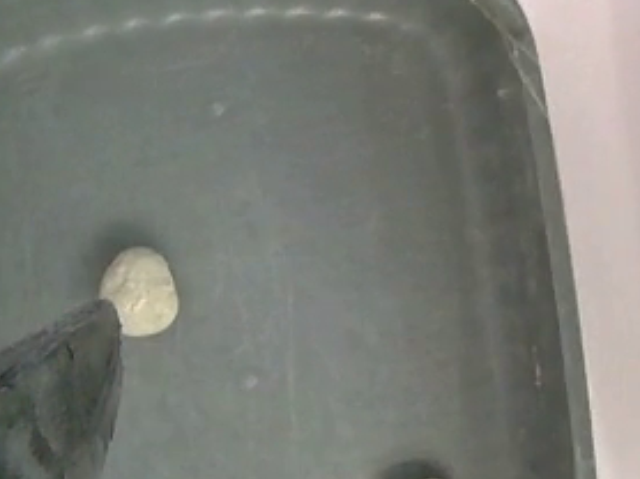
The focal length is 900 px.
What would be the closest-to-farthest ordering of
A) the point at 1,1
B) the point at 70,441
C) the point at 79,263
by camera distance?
the point at 70,441
the point at 1,1
the point at 79,263

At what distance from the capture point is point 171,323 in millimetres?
391

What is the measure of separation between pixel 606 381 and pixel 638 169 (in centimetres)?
9.8

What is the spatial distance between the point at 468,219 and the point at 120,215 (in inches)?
5.92

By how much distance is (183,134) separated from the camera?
39.1 cm

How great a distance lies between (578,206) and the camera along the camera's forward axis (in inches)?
15.71

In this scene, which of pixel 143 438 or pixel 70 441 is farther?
pixel 143 438

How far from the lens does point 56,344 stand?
126mm

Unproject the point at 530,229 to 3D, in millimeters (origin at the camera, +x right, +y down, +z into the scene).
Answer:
(84, -4, 351)

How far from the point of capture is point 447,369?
1.299 feet

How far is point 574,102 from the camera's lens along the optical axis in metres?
0.399

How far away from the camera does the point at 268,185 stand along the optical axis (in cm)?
39.2

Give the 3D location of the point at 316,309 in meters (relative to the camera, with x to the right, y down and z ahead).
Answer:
(-0.001, 0.030, 0.393)

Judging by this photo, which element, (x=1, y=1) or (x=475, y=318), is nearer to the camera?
(x=1, y=1)

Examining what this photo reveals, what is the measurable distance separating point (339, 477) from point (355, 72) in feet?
0.581

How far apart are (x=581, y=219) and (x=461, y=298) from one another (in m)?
0.066

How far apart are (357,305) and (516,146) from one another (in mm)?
99

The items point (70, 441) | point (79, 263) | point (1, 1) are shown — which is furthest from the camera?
point (79, 263)

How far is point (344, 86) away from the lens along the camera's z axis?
0.393 meters

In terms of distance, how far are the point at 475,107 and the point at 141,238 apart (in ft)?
0.505

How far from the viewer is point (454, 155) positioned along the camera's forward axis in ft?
1.291

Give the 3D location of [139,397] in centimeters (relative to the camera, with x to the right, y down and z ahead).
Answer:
(-7.6, 6.7, 39.1)
